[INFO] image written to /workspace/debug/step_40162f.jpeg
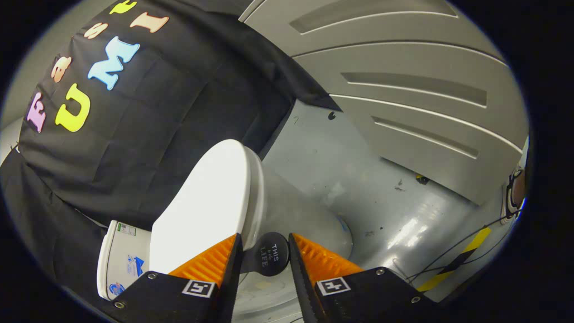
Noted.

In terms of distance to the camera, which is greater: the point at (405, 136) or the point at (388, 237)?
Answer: The point at (388, 237)
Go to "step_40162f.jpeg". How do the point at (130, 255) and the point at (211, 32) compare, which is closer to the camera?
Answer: The point at (130, 255)
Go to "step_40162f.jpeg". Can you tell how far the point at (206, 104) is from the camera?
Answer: 90.0 centimetres
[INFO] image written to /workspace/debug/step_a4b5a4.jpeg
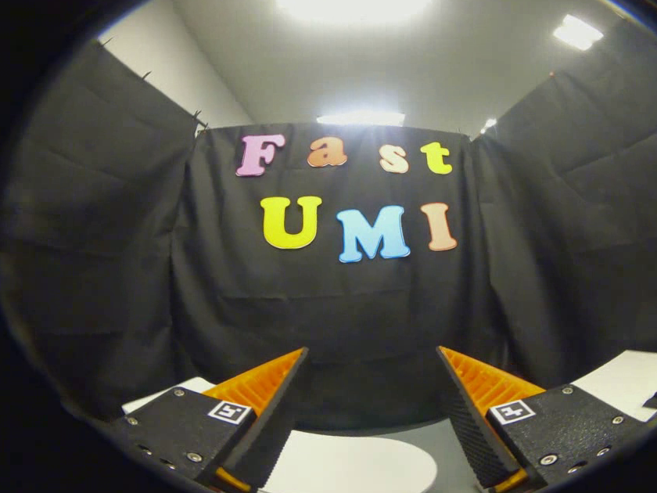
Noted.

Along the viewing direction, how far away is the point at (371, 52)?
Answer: 204.4 centimetres
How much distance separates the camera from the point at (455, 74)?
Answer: 211.8 centimetres
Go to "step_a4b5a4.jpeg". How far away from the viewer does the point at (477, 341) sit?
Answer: 106.0 centimetres
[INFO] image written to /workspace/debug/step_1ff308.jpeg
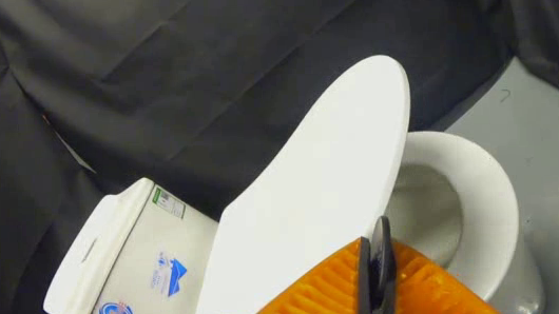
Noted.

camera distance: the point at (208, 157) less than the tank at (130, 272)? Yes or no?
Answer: No
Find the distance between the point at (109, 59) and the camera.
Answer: 107.3 centimetres
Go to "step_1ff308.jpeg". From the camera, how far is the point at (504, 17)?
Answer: 86.4 centimetres
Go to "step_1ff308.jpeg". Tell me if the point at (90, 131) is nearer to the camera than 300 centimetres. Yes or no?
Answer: Yes
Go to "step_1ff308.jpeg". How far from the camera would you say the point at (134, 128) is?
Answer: 116.3 centimetres
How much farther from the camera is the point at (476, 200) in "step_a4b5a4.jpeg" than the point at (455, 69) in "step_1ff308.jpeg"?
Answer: 27.8 centimetres
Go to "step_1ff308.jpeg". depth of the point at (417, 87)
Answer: 103.6 centimetres
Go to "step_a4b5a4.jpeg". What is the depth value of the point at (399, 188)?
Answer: 140.5 centimetres
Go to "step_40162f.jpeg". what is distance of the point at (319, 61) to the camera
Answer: 23.6 centimetres
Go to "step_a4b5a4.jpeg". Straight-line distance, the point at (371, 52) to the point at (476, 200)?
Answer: 238.0 centimetres
